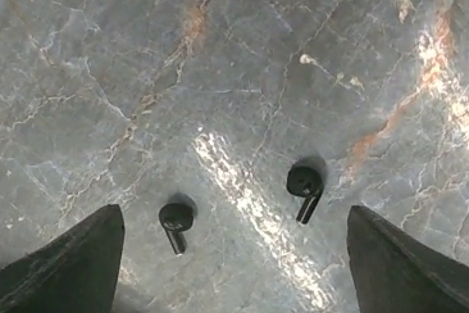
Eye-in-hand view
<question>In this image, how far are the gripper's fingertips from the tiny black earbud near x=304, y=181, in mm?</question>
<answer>Looks like 98 millimetres.</answer>
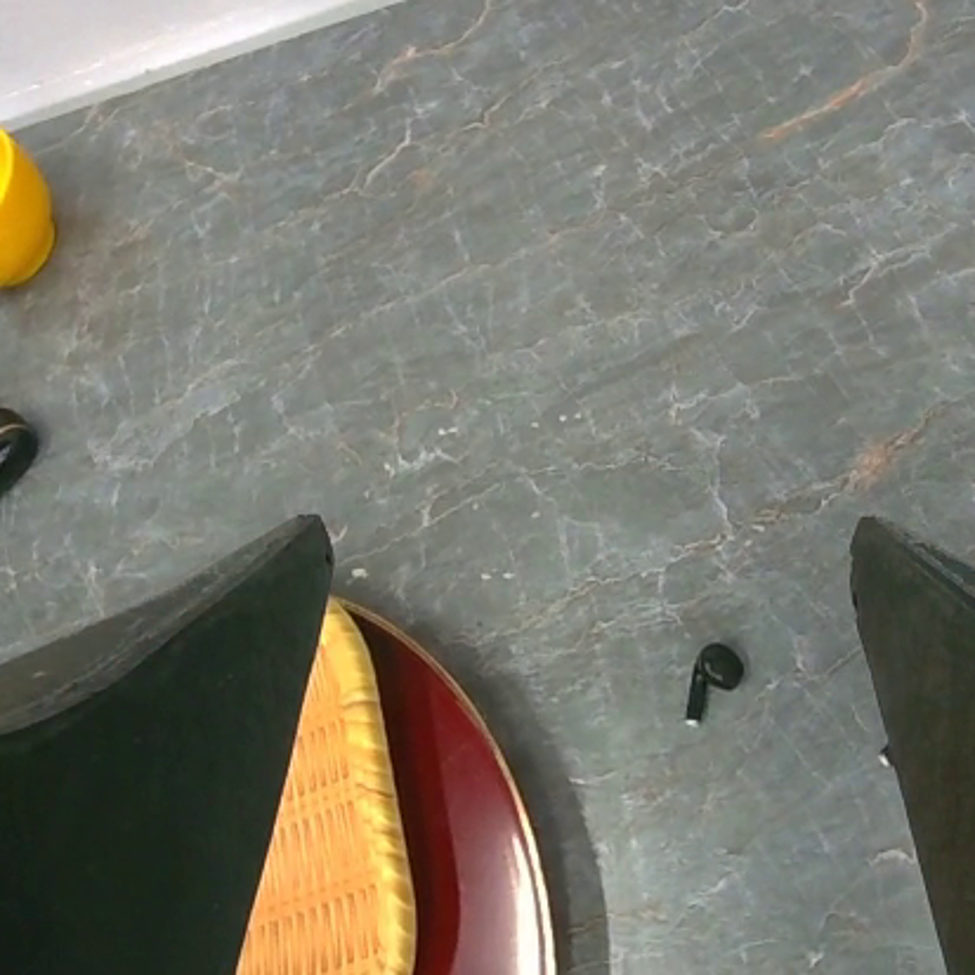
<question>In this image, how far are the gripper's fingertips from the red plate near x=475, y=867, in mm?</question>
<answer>Looks like 253 millimetres.</answer>
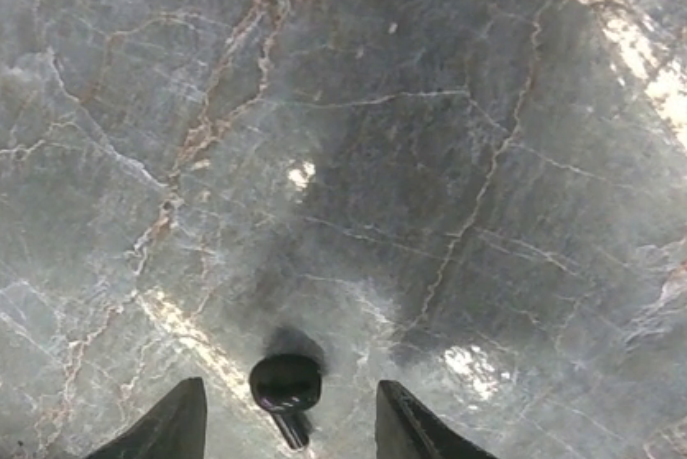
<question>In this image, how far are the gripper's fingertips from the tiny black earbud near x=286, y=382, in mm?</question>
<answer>Looks like 12 millimetres.</answer>
